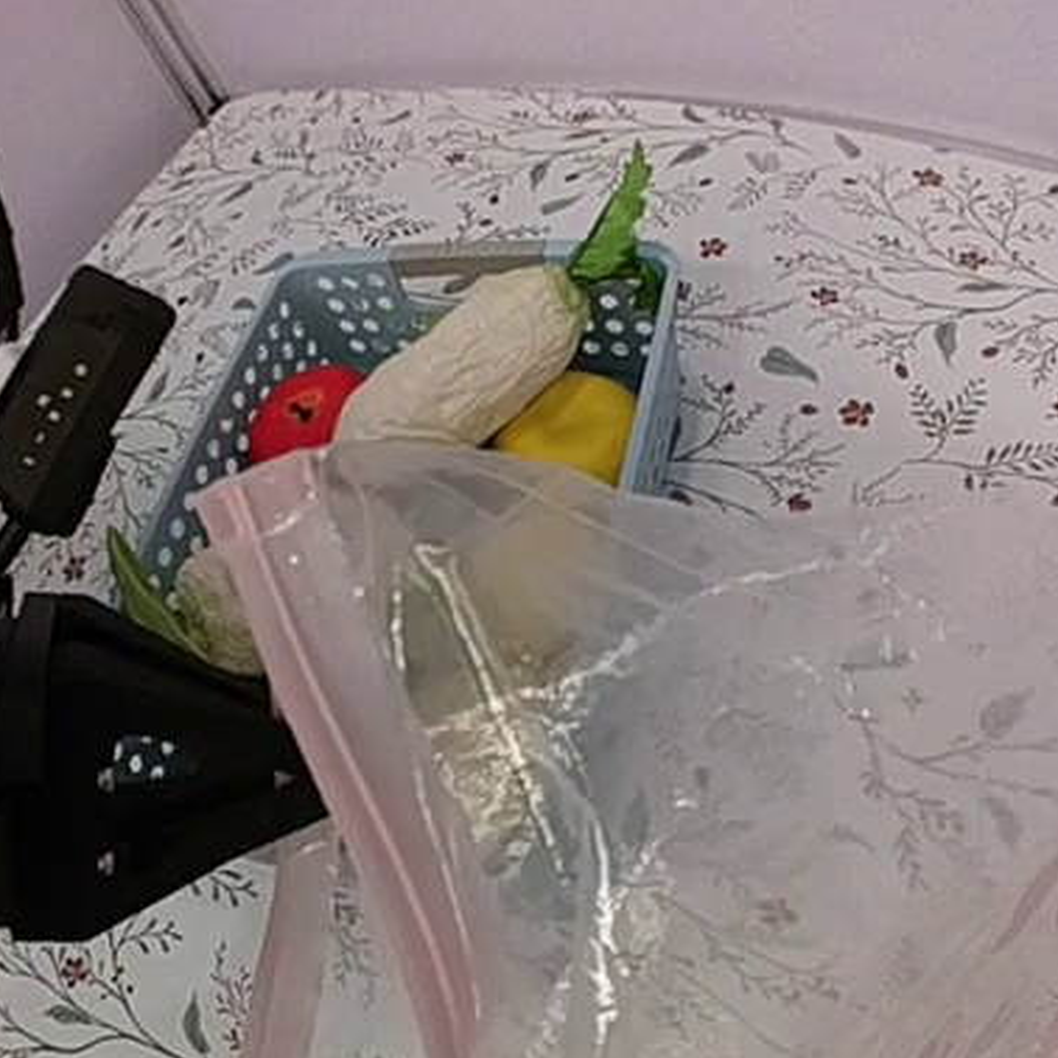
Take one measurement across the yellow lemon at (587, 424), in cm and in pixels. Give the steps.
Real size: about 4.6 cm
Edges: (530, 407), (632, 438)
Size in the image = sqrt((632 - 530)^2 + (438 - 407)^2) = 107 px
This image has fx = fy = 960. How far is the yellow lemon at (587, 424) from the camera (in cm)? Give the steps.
Distance = focal length * real size / size in the image = 960 * 4.6 / 107 = 41.3 cm
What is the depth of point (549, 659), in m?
0.316
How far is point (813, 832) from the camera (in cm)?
32.1
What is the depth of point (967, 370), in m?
0.403
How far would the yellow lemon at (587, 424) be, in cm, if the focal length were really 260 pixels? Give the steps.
Distance = focal length * real size / size in the image = 260 * 4.6 / 107 = 11.2 cm
